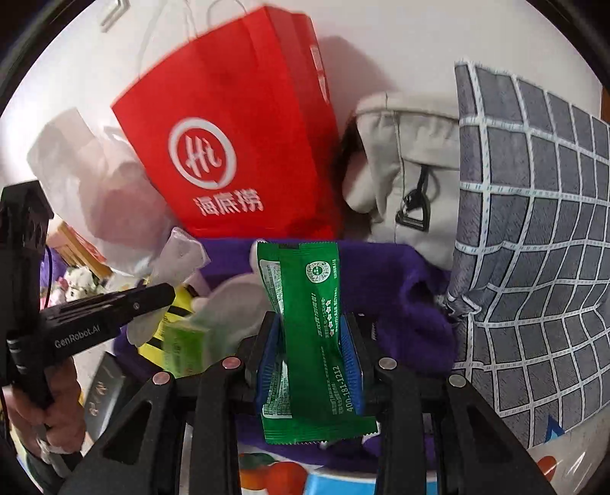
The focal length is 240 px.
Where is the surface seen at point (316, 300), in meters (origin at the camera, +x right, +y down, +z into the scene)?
(0.004, 0.022, 0.128)

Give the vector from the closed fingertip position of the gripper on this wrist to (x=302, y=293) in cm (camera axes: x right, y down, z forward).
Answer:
(-0.5, -1.8, 0.2)

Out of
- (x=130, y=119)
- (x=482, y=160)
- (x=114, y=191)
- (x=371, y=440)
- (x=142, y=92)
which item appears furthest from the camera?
(x=114, y=191)

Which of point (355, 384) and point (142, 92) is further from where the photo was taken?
point (142, 92)

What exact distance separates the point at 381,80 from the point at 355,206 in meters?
0.17

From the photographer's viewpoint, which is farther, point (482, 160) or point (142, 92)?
point (142, 92)

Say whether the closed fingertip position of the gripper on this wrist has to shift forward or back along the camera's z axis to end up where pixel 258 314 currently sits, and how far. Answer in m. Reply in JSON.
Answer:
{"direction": "forward", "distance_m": 0.081}

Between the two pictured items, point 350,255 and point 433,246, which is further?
point 350,255

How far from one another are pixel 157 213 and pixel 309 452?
14.52 inches

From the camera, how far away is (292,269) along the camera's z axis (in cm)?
14.2

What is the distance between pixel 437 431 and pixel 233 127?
0.792ft

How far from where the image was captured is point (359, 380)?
7.2 cm

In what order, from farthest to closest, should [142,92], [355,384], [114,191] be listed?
1. [114,191]
2. [142,92]
3. [355,384]

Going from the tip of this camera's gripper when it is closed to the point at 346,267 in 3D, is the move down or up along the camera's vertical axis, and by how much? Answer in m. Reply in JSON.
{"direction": "up", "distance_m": 0.028}

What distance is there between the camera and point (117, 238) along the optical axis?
264 millimetres

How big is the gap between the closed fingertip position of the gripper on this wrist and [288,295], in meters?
0.02

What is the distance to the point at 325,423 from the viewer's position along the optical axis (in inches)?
3.52

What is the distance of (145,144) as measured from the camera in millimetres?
204

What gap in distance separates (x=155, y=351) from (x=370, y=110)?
0.33m

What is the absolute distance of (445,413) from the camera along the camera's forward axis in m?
0.06

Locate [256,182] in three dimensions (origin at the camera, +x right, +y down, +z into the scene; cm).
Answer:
(-5.3, -7.6, 22.2)

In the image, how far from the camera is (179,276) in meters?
0.17

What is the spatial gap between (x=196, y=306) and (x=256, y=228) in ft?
0.38

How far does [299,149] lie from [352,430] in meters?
0.20

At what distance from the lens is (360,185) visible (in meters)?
0.23

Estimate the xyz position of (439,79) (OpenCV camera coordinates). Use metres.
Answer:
(0.156, -0.217, 0.188)

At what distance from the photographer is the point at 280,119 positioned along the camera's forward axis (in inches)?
6.65
